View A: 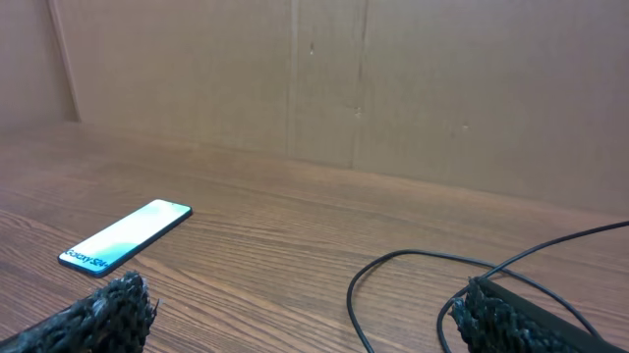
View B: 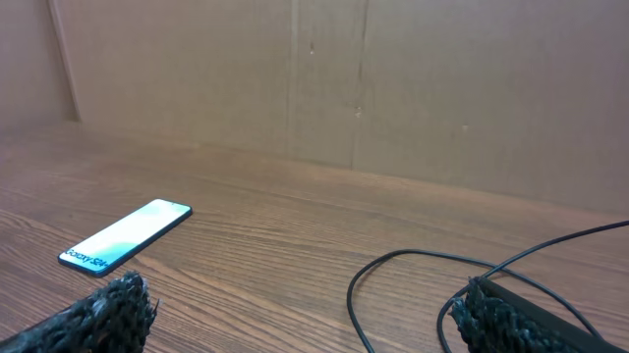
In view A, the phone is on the left.
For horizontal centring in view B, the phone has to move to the right.
